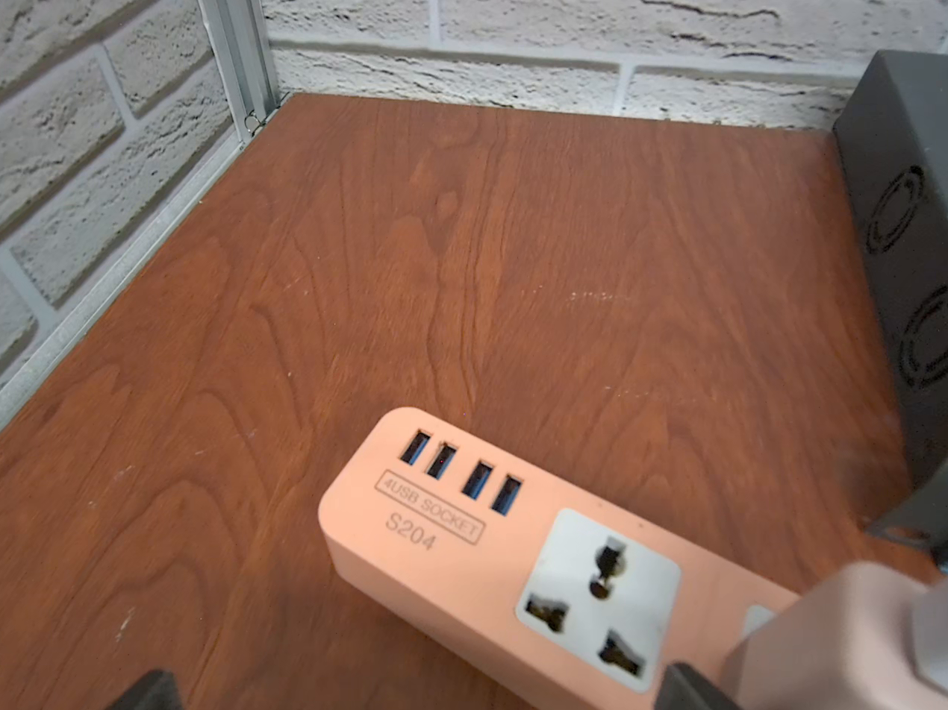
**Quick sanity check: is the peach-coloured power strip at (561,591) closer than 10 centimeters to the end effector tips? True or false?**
True

